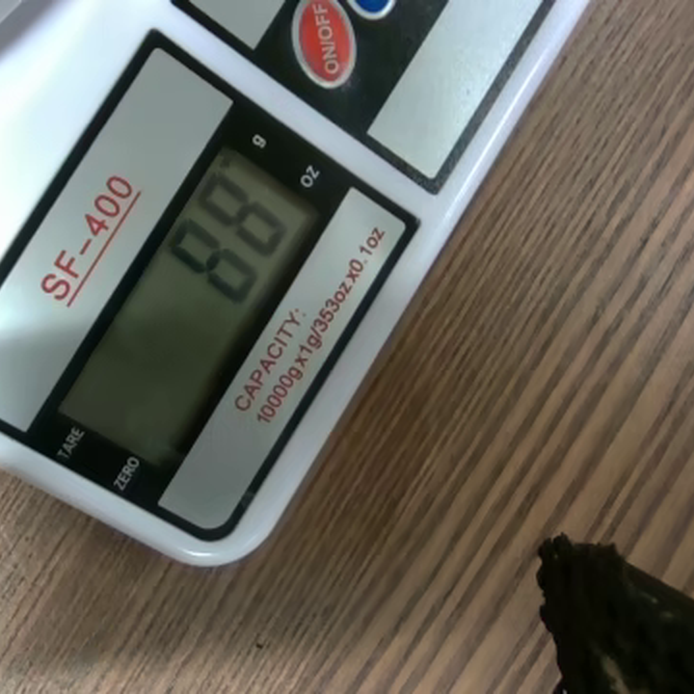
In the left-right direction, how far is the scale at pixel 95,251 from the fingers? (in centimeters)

Left 2.7 centimeters.

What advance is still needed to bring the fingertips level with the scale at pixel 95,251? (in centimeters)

Approx. 2.6 centimeters.

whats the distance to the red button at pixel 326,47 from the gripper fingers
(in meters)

Approx. 0.086 meters.

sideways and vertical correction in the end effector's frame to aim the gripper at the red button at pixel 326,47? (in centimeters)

Right 1.0 centimeters and up 7.2 centimeters.

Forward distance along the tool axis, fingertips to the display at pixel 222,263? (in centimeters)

Approx. 3.0 centimeters.

